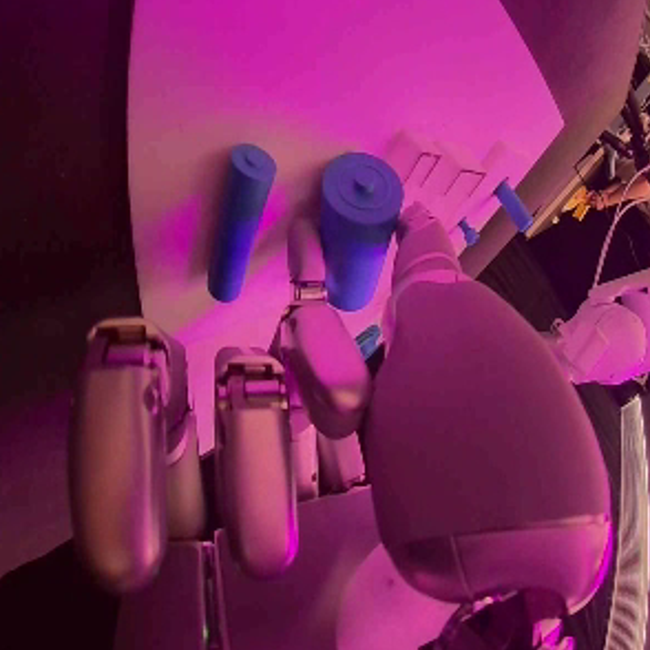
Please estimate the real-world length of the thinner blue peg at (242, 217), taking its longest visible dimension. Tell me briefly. Probably 5.0 cm.
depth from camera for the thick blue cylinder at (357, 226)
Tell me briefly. Somewhere near 10.8 cm.
